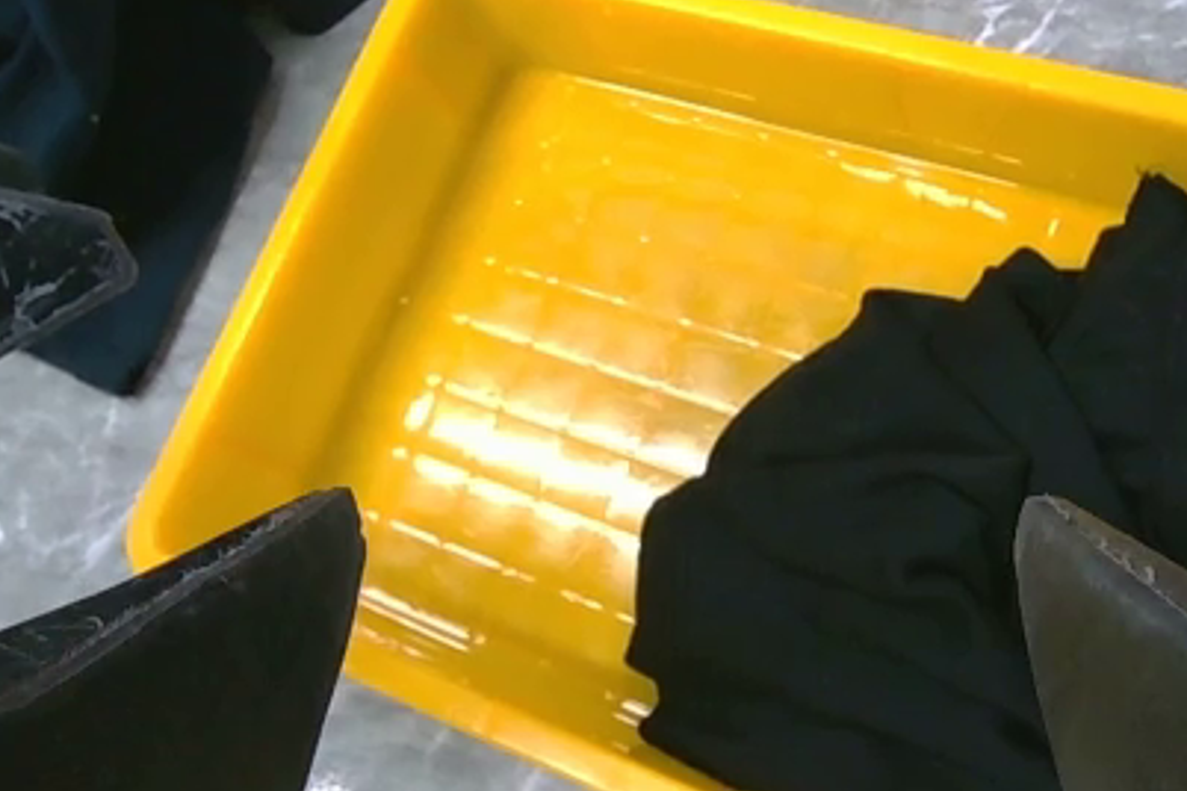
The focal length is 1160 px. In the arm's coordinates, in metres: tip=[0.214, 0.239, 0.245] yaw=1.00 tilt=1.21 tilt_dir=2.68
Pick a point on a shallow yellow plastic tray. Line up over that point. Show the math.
Shallow yellow plastic tray: pixel (597, 196)
Where the gripper would land: (878, 652)
Error right in the picture ~ -0.107 m
Error up in the picture ~ 0.175 m
Picture right, in the arm's axes = (cos(yaw), sin(yaw)) = (cos(1.00), sin(1.00)) = (0.540, 0.841)
Picture up, in the arm's axes = (-sin(yaw), cos(yaw)) = (-0.841, 0.540)
Move = error right * picture right + error up * picture up = -0.107 * (0.540, 0.841) + 0.175 * (-0.841, 0.540) = (-0.205, 0.005) m
New position = tip + move = (0.214, 0.239) + (-0.205, 0.005) = (0.009, 0.244) m
Distance to move = sqrt((-0.205)**2 + 0.005**2) = 0.205 m
Already lined up (within 0.02 m)? 0.205 >= 0.02, so no
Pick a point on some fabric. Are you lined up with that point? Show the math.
Fabric: pixel (828, 618)
Where the gripper would land: (878, 652)
Error right in the picture ~ -0.015 m
Error up in the picture ~ 0.011 m
Picture right, in the arm's axes = (cos(yaw), sin(yaw)) = (cos(1.00), sin(1.00)) = (0.540, 0.841)
Picture up, in the arm's axes = (-sin(yaw), cos(yaw)) = (-0.841, 0.540)
Move = error right * picture right + error up * picture up = -0.015 * (0.540, 0.841) + 0.011 * (-0.841, 0.540) = (-0.017, -0.007) m
New position = tip + move = (0.214, 0.239) + (-0.017, -0.007) = (0.197, 0.232) m
Distance to move = sqrt((-0.017)**2 + (-0.007)**2) = 0.018 m
Lined up (within 0.02 m)? 0.018 < 0.02, so yes
